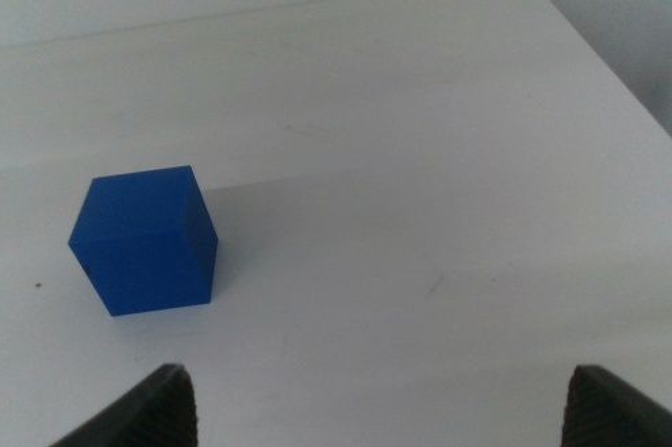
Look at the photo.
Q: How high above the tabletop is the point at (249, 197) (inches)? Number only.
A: 0.0
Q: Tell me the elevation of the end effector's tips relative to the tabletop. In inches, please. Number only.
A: 4.7
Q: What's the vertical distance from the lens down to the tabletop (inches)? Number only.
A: 8.8
